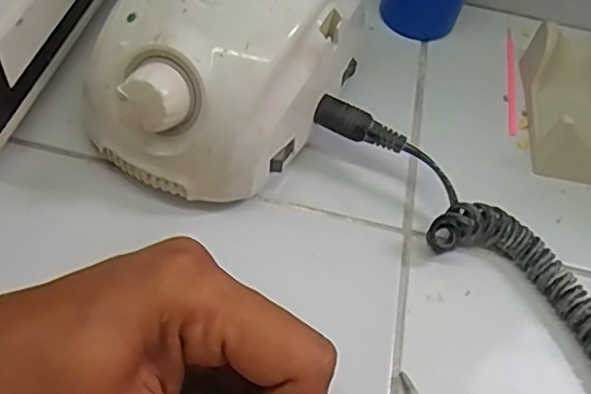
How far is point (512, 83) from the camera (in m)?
0.37
